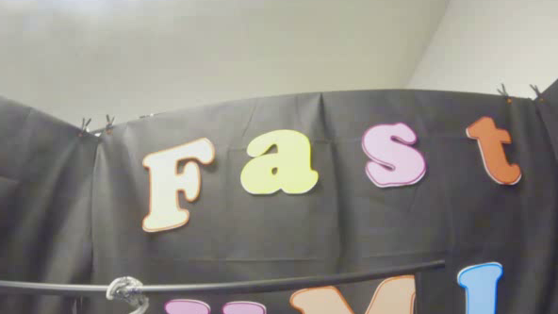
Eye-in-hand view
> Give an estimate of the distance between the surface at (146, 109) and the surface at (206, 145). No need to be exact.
~26 in
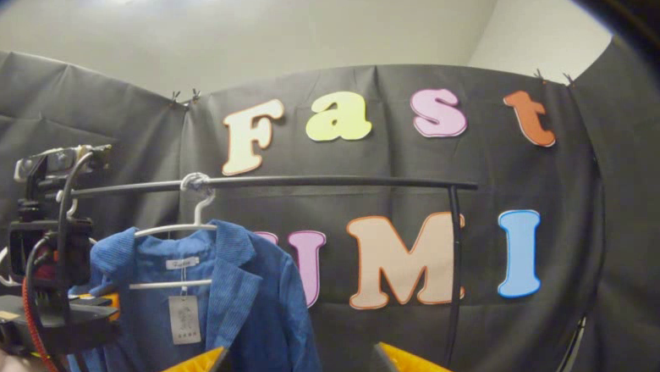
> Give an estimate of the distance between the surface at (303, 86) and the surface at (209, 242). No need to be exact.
~38 in
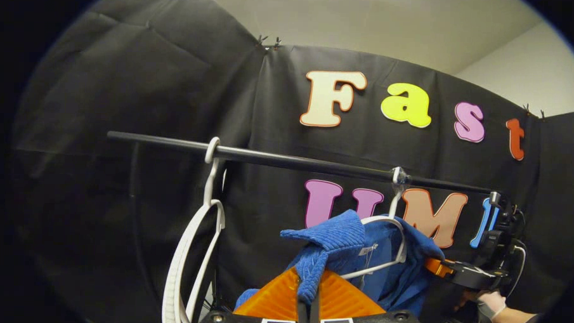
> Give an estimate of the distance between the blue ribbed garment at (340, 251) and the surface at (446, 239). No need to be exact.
~32 in
